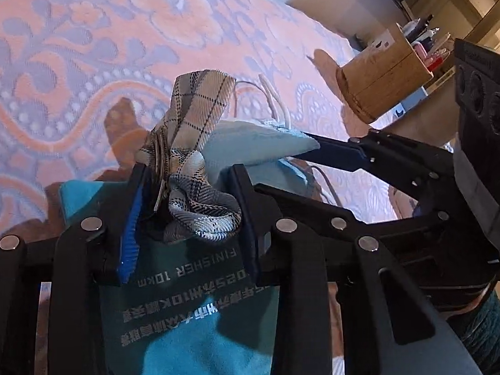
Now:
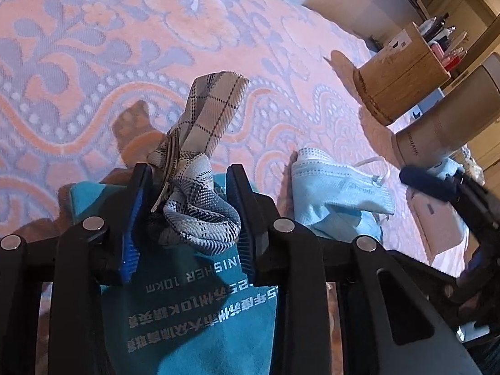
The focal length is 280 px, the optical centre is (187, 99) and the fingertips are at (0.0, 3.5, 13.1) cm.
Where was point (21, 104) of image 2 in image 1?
[10, 102]
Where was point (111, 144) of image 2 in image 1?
[99, 142]
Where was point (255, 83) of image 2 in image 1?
[239, 81]
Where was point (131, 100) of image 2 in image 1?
[117, 98]
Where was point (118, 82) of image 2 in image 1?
[105, 80]
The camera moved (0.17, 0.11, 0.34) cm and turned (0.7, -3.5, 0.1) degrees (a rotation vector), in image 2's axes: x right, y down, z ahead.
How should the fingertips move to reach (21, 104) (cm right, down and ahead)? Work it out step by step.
In image 1: (10, 102)
Lens distortion: too large to triangulate
Depth by eye ≈ 11.5 cm
Right of the camera ≈ -7.8 cm
Down from the camera ≈ 0.2 cm
From the fingertips = (right, down, depth) − fingertips = (-7.8, 0.2, 11.5) − (0.0, 3.5, 13.1) = (-7.8, -3.3, -1.6) cm
Is that point where the fingertips would close? no
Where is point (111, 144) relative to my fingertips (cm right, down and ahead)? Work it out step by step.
In image 1: (99, 142)
Lens distortion: small
Corrected for the turn = (99, 142) rotated by (-0.7, 3.5, -0.1) degrees = (117, 145)
Shift in x = 117 − 111 = 6 px, too small to triangulate
Depth by eye ≈ 12.8 cm
Right of the camera ≈ -3.6 cm
Down from the camera ≈ 2.2 cm
From the fingertips = (right, down, depth) − fingertips = (-3.6, 2.2, 12.8) − (0.0, 3.5, 13.1) = (-3.6, -1.3, -0.3) cm
Is that point where the fingertips would close? maybe
